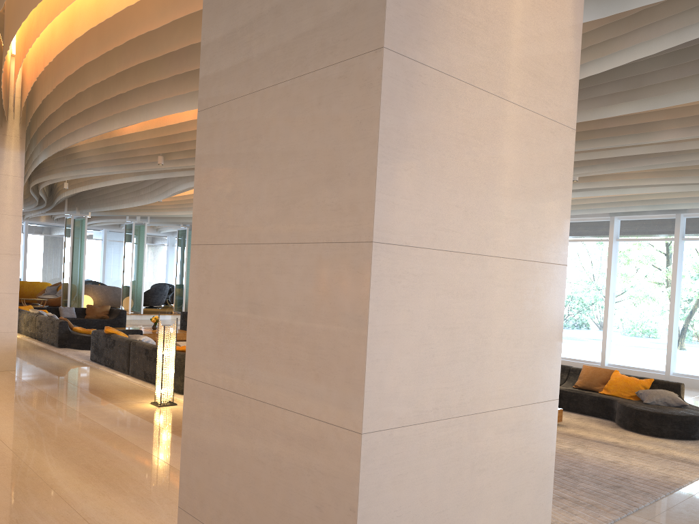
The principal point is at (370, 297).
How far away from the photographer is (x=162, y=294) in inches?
983

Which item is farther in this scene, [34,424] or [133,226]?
[133,226]

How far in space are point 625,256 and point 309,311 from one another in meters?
12.6

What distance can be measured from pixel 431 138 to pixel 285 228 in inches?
25.2

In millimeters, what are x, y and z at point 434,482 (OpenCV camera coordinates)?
(236, 686, 2235)

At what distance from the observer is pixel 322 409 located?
6.95 ft

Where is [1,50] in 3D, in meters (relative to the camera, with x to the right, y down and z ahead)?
(-5.43, -3.62, 8.90)

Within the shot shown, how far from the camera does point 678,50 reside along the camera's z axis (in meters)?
5.16

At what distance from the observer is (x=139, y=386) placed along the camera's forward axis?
907 centimetres

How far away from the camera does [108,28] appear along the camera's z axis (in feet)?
19.1

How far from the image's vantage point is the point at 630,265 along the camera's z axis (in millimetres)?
13252

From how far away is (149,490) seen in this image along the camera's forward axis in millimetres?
4807

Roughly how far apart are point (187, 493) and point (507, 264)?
1797mm

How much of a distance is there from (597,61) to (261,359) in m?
3.90

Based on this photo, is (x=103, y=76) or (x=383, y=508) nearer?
(x=383, y=508)

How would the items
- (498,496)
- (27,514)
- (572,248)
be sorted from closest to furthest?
(498,496) < (27,514) < (572,248)

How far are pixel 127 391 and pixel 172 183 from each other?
237 inches

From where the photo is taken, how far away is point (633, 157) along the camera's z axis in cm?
808

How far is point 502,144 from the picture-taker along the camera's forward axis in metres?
2.41

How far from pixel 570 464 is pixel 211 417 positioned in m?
4.58

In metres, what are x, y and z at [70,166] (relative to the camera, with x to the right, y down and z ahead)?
(-5.80, -2.53, 11.71)

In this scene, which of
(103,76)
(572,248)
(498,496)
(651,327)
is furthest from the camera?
(572,248)

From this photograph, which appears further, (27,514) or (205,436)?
(27,514)
